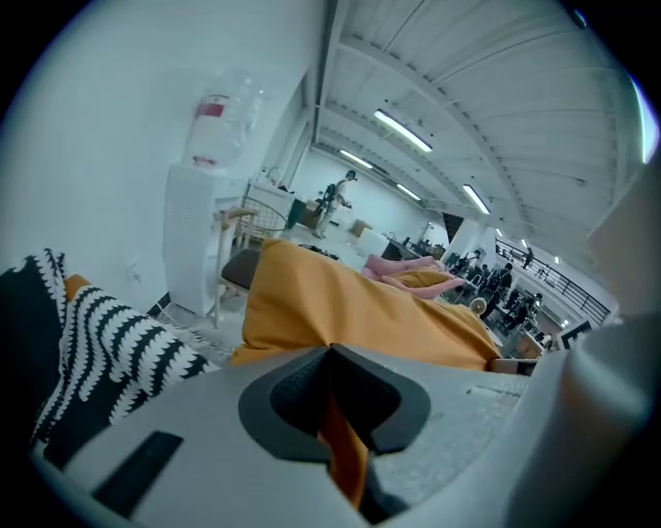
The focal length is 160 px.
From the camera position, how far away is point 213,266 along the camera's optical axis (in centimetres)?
77.8

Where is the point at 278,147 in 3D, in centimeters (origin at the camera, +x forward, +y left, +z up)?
(237.4, 94.4, 217.6)

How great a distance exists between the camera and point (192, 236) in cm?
61.1

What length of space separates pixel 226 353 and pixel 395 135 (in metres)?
4.60

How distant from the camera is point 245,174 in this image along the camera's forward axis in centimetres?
130.0

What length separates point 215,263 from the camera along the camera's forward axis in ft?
2.57

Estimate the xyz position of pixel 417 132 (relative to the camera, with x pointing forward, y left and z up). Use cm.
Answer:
(228.3, -172.6, 266.6)

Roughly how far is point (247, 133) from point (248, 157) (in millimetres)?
767

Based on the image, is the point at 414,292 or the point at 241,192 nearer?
the point at 241,192

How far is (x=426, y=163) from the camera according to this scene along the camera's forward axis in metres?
3.18

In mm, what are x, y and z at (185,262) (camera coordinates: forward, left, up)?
(666, 778, 25)

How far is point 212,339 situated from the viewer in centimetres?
74.1

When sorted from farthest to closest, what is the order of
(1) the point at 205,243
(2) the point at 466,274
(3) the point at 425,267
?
(2) the point at 466,274 → (3) the point at 425,267 → (1) the point at 205,243

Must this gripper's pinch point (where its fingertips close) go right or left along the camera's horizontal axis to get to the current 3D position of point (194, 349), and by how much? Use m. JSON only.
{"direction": "left", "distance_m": 0.750}

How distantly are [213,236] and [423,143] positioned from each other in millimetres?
3333

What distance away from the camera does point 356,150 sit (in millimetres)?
4269

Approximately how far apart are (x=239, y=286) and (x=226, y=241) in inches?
13.07

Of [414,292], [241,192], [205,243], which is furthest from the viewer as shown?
[414,292]

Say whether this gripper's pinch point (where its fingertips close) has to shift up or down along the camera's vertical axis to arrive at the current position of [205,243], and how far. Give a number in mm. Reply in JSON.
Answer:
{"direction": "up", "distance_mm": 166}

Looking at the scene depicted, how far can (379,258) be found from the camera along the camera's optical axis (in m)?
1.58

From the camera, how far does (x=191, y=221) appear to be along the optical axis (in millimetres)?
578

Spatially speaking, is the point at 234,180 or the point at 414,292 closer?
the point at 234,180

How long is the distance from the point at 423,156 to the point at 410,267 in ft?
11.35

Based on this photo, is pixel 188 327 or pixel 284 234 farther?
pixel 284 234

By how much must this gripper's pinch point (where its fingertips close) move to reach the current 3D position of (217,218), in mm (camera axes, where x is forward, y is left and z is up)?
(539, 557, 293)

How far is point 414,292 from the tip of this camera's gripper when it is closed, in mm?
1136

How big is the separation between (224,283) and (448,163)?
14.789 feet
